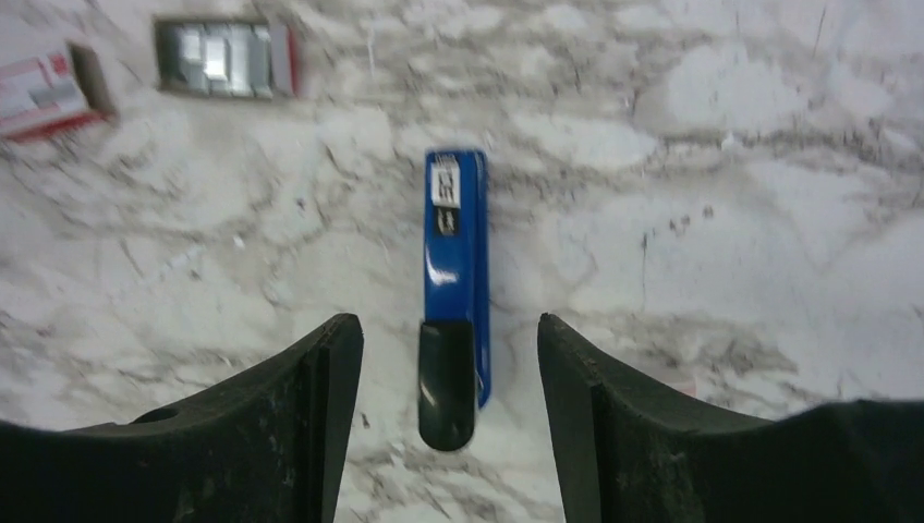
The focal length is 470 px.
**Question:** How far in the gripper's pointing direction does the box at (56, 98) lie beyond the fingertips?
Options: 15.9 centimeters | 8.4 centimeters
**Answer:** 15.9 centimeters

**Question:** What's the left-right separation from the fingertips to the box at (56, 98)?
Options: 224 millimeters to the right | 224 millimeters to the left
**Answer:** 224 millimeters to the left

